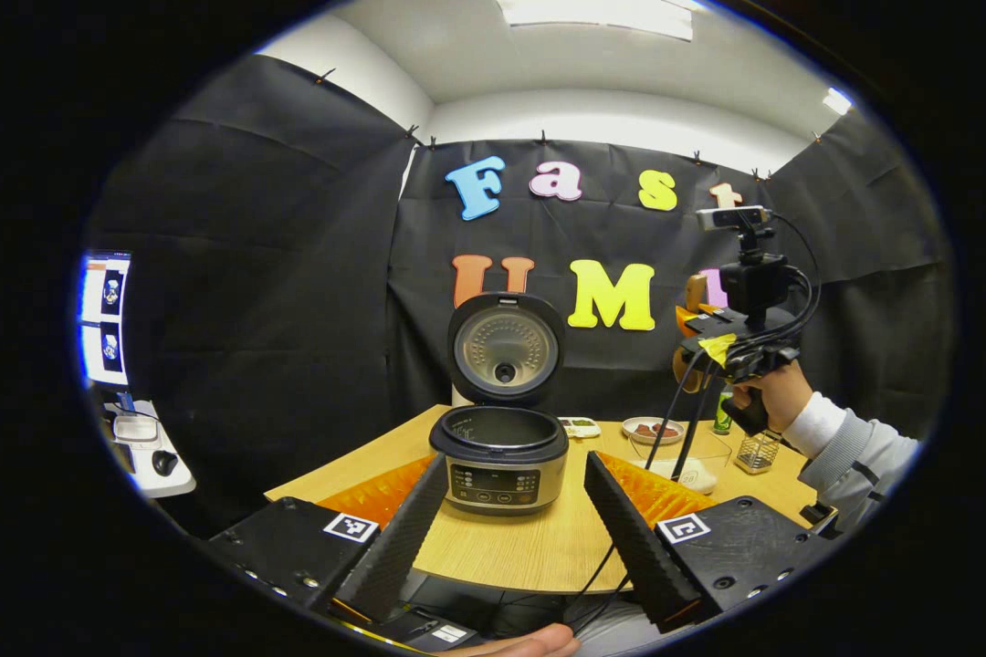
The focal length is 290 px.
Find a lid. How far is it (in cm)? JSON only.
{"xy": [503, 325], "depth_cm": 56.0}
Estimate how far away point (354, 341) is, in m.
0.995
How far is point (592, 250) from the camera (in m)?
1.193
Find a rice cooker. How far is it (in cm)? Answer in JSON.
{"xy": [498, 482], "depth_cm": 37.1}
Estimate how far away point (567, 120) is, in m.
1.256
